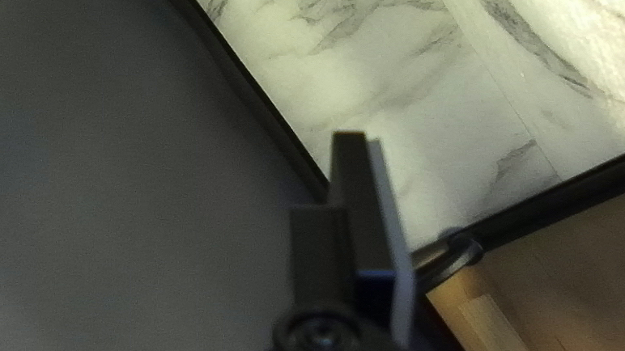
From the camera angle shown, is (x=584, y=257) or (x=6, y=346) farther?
(x=584, y=257)

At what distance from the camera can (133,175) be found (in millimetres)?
565

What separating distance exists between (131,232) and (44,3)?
0.543 feet

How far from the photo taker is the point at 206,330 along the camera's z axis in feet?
1.810

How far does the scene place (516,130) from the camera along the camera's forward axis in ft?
2.136

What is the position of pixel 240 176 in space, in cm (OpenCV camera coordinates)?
(-5.3, 0.1, 64.9)

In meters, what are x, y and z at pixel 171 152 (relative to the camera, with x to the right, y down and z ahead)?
(-0.097, -0.016, 0.602)

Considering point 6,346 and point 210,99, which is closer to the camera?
point 6,346

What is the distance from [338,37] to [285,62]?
0.047 meters

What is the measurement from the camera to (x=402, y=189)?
0.697m

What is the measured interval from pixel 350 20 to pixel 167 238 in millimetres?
212

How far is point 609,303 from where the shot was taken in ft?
2.306

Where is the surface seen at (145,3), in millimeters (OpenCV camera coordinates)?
(-124, -128, 653)

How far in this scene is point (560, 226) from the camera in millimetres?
685

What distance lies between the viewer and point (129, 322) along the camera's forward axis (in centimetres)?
50.8

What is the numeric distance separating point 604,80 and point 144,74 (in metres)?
0.316

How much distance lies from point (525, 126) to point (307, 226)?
0.539 metres

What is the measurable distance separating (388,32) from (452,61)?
1.99 inches

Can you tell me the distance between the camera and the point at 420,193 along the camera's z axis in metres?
0.694

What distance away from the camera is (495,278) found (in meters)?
0.721
